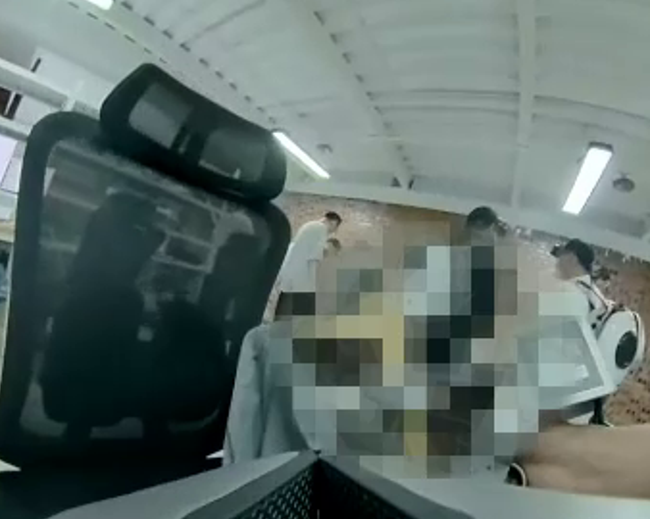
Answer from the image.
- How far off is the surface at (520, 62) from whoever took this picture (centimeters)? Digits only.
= 154.2
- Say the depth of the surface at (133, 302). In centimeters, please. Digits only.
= 39.9
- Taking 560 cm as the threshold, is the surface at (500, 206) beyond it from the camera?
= Nope.
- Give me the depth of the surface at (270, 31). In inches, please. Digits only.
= 85.4
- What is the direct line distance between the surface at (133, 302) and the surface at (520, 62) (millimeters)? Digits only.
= 2362
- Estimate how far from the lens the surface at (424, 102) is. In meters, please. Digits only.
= 2.535
